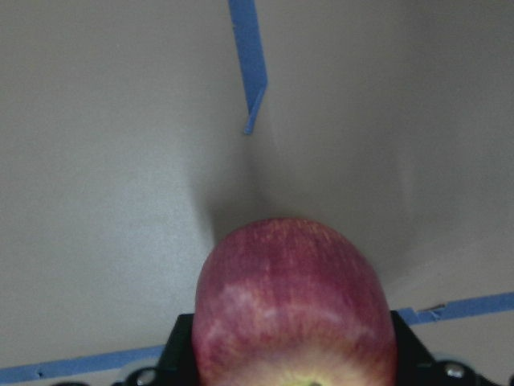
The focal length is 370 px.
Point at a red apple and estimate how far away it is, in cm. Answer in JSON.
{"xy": [291, 313], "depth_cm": 10.7}
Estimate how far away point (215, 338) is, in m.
0.11
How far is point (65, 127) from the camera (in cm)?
15.7
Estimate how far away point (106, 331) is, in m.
0.18
